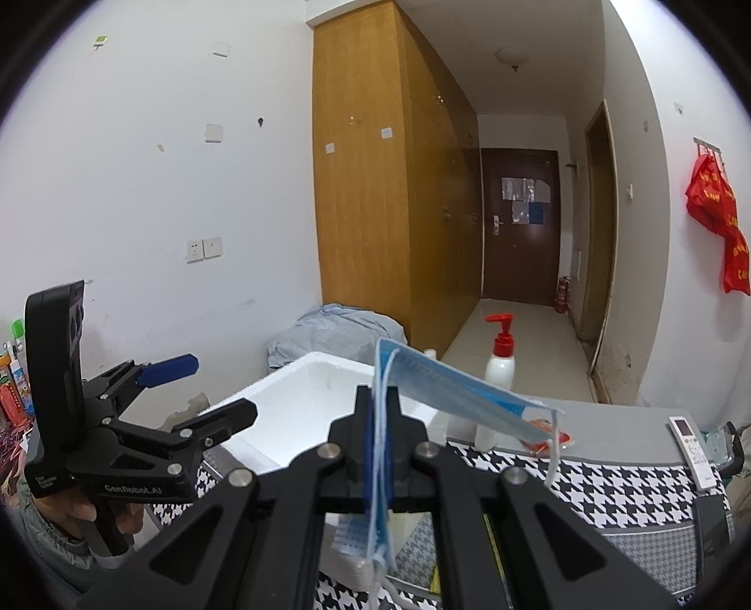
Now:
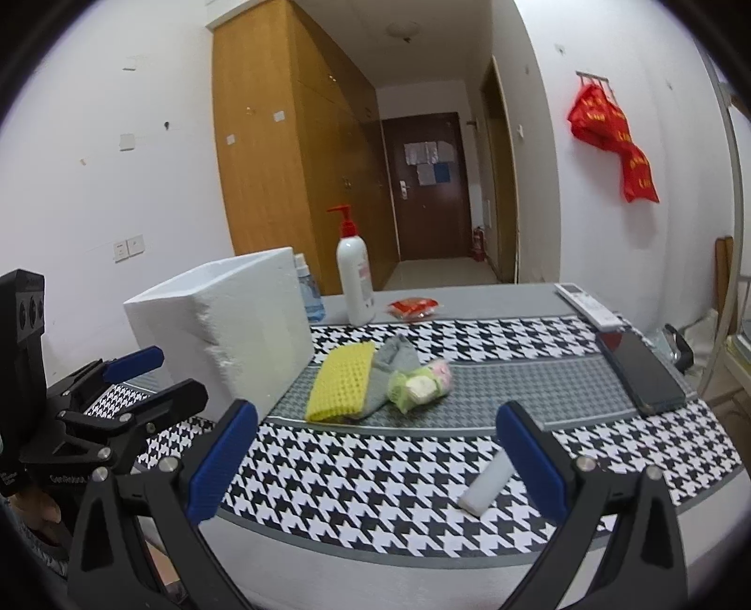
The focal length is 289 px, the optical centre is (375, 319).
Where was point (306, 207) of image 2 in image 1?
[405, 238]
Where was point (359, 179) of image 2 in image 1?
[457, 210]
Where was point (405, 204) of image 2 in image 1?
[496, 240]
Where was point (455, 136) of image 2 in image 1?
[552, 177]
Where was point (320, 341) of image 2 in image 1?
hidden
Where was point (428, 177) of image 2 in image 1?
[522, 216]
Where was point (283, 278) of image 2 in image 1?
[436, 434]
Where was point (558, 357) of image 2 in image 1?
[662, 526]
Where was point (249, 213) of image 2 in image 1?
[342, 232]
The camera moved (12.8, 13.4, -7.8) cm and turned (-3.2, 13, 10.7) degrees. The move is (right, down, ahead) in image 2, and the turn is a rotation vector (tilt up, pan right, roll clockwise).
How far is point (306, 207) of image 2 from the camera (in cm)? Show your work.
In image 1: (405, 238)
Lens distortion: too large to triangulate
Depth ≈ 144.3 cm
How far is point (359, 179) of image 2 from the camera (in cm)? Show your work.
In image 1: (457, 210)
Lens distortion: too large to triangulate
Depth ≈ 232.1 cm
